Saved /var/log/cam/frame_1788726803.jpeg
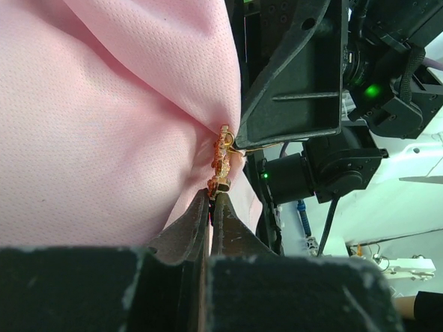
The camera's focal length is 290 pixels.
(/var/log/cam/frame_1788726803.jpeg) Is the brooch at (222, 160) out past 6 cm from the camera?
Yep.
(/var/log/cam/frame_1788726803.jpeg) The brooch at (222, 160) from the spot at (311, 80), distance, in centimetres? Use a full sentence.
The 3D distance between the brooch at (222, 160) and the spot at (311, 80) comes to 7.8 cm.
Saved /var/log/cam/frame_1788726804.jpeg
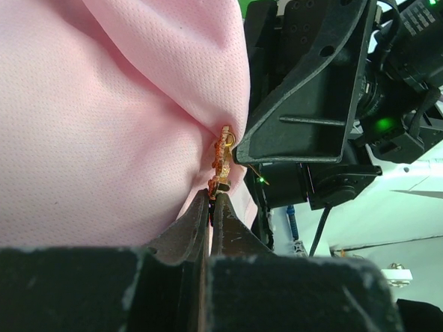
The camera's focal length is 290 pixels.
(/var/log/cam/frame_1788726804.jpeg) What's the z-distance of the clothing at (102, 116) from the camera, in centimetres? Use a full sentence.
From the look of it, the clothing at (102, 116) is 13.3 cm from the camera.
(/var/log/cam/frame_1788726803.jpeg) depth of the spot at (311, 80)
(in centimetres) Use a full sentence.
The spot at (311, 80) has a depth from the camera of 17.2 cm.
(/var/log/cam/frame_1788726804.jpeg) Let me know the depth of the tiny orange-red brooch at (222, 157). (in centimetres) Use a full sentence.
From the look of it, the tiny orange-red brooch at (222, 157) is 14.0 cm from the camera.
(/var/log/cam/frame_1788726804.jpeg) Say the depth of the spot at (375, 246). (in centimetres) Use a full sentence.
The estimated depth of the spot at (375, 246) from the camera is 236.9 cm.
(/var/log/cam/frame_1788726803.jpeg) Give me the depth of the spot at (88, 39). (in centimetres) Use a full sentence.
In camera coordinates, the spot at (88, 39) has a depth of 13.9 cm.
